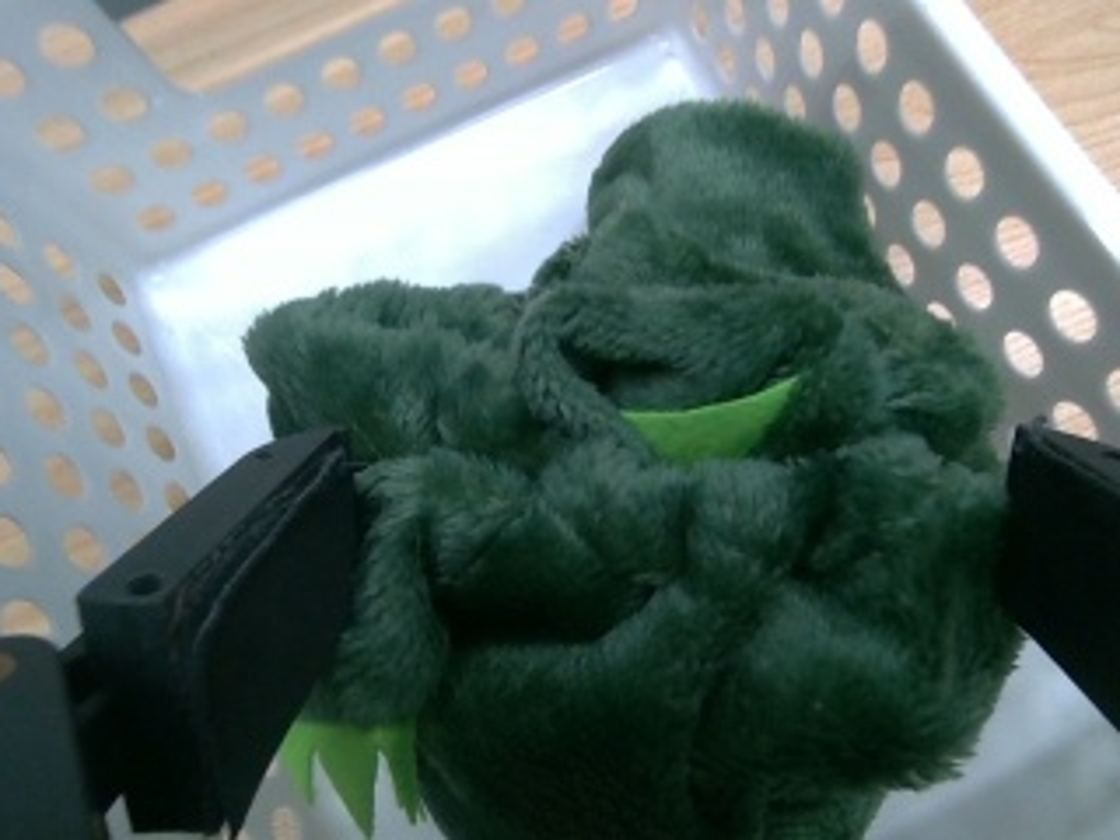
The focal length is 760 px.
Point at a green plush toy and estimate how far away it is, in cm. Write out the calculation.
Pixel: (677, 645)
Edges: (371, 515), (990, 445)
Apparent size = sqrt((990 - 371)**2 + (515 - 445)**2) = 623 px
True size ~ 7.5 cm
Distance = focal length * true size / apparent size = 760 * 7.5 / 623 = 9.1 cm
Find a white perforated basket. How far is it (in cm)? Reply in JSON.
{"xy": [99, 208], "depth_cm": 17.1}
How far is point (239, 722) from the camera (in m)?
0.07
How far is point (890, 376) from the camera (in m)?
0.09
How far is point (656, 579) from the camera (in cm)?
8.8
